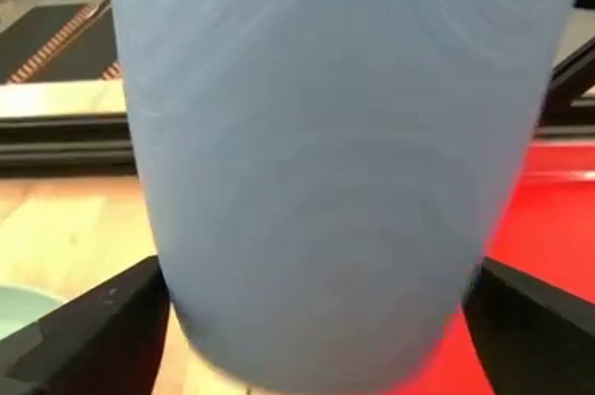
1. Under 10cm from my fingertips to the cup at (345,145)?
Yes
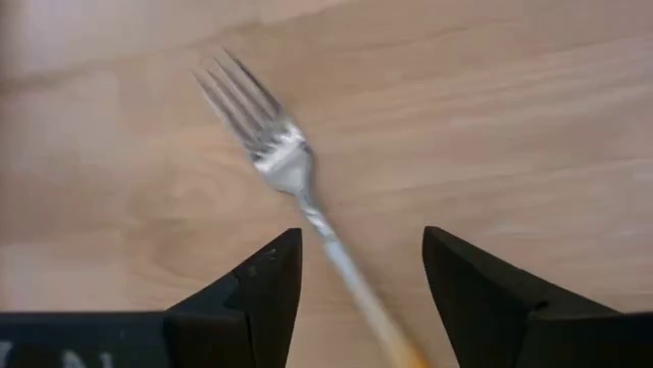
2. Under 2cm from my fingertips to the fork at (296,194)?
No
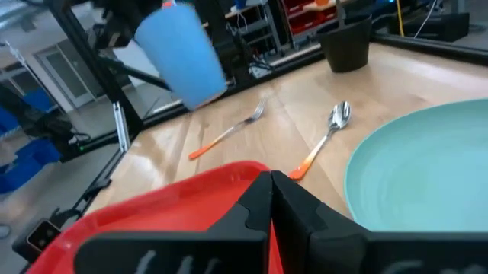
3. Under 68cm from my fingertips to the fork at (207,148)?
Yes
